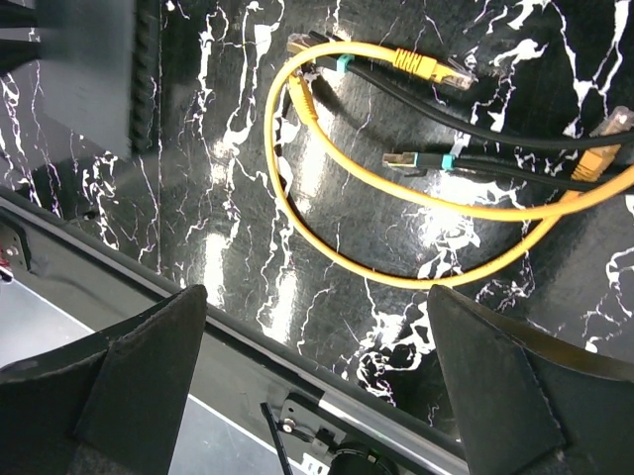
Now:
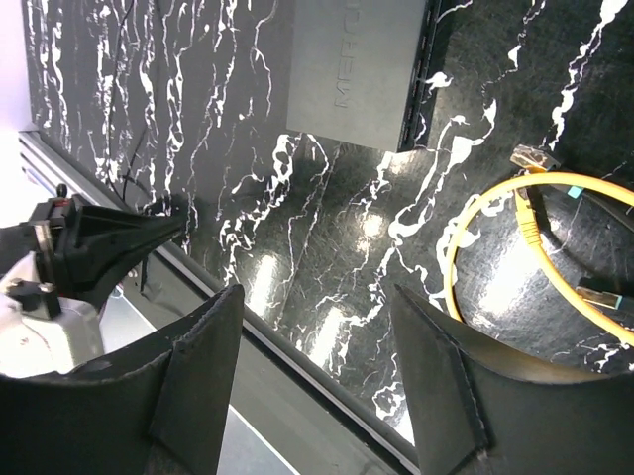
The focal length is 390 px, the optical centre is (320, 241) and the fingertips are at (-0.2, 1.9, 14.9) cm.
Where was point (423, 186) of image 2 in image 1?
[241, 86]
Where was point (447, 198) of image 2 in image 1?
[264, 94]
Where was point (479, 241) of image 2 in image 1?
[301, 132]
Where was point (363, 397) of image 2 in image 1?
[248, 319]
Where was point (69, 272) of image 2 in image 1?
out of view
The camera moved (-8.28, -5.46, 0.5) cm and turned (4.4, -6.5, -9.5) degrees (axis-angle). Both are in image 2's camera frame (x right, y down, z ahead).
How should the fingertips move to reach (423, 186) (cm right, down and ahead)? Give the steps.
In image 1: (241, 86)
Lens distortion: small
Corrected for the turn = (241, 86) rotated by (-4.4, 6.5, 9.5) degrees = (311, 115)
Disparity in x = 311 - 423 = -112 px
Pixels from centre = 311 - 320 = -9 px
Depth = (focal length * move right - pixels from centre * move ahead) / disparity = (390 * (-8.28) - (-9) * 0.5) / (-112) = (-3229.2 - (-4.5)) / (-112) = -3224.7 / (-112) = 28.8 cm
Right of the camera = (x - centre x) * depth / focal length = (423 - 320) * 28.8 / 390 = 7.6 cm
Down from the camera = (y - centre y) * depth / focal length = (186 - 241) * 28.8 / 390 = -4.1 cm
Offset = (right, down, depth) - fingertips = (7.6, -4.1, 28.8) - (-0.2, 1.9, 14.9) = (7.8, -6.0, 13.9) cm
Would closing now pinch that exact spot? no
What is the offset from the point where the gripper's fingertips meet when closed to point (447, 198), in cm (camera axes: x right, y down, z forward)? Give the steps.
In image 1: (264, 94)
Lens distortion: small
Corrected for the turn = (264, 94) rotated by (-4.4, 6.5, 9.5) degrees = (331, 125)
Disparity in x = 331 - 447 = -116 px
Pixels from centre = 331 - 320 = 11 px
Depth = (focal length * move right - pixels from centre * move ahead) / disparity = (390 * (-8.28) - 11 * 0.5) / (-116) = (-3229.2 - 5.5) / (-116) = -3234.7 / (-116) = 27.9 cm
Right of the camera = (x - centre x) * depth / focal length = (447 - 320) * 27.9 / 390 = 9.1 cm
Down from the camera = (y - centre y) * depth / focal length = (198 - 241) * 27.9 / 390 = -3.1 cm
Offset = (right, down, depth) - fingertips = (9.1, -3.1, 27.9) - (-0.2, 1.9, 14.9) = (9.3, -5.0, 13.0) cm
Would closing now pinch that exact spot? no
